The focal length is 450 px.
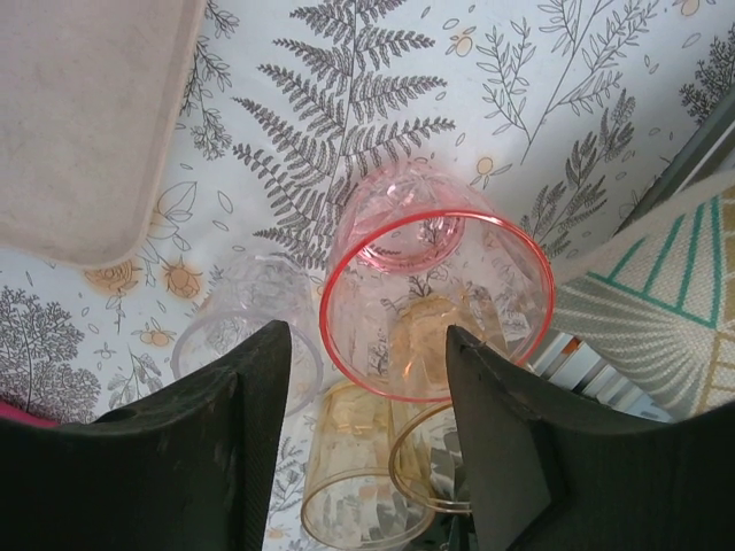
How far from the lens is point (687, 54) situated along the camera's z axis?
0.204 metres

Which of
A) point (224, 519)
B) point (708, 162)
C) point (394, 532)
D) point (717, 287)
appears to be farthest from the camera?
point (394, 532)

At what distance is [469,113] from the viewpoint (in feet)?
0.694

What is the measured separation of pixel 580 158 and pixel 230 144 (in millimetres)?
174

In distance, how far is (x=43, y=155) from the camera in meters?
0.208

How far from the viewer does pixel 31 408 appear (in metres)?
0.292

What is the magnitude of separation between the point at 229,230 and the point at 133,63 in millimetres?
85

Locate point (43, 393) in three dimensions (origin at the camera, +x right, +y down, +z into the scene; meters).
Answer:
(-0.205, 0.075, 0.286)

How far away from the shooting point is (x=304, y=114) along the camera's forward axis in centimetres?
20.7

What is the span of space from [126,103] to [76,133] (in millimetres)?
29

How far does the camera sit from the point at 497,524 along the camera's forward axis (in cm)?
8.9

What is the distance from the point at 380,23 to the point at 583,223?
0.149m

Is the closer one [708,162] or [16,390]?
[708,162]

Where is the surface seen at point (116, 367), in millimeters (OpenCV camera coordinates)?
(-154, 57, 279)

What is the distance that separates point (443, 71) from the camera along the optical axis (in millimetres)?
201

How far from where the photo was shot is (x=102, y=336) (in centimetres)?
26.6

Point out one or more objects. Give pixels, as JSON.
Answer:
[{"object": "clear glass", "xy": [247, 327]}, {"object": "pink glass", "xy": [436, 287]}]

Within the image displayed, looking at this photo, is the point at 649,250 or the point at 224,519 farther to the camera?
the point at 649,250
